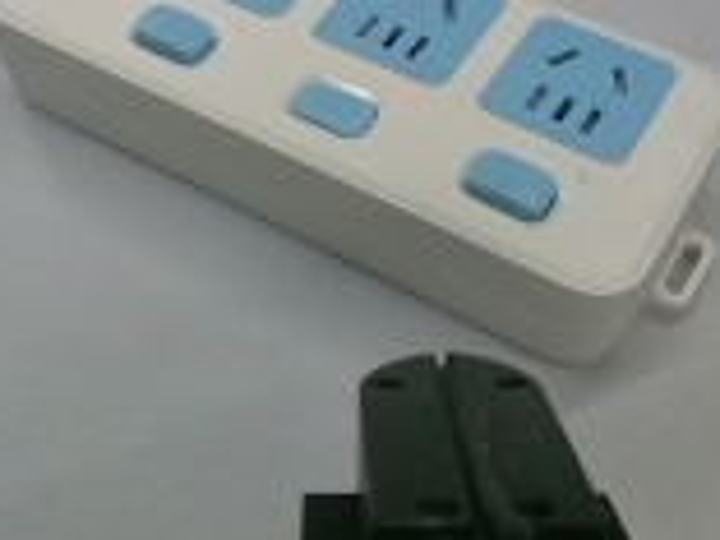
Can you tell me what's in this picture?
A white power strip with light blue sockets and switches lies on a pale surface, with a dark gripper in front of it.
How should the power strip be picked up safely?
Grip it by the sides of its casing, keeping the jaws away from the socket holes and switches.
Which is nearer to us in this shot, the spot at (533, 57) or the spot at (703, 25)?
spot at (533, 57)
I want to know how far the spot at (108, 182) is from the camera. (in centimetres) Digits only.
24.5
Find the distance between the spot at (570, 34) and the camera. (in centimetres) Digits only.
23.2
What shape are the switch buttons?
They are rectangles with rounded corners.
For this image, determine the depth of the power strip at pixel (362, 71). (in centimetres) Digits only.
22.5
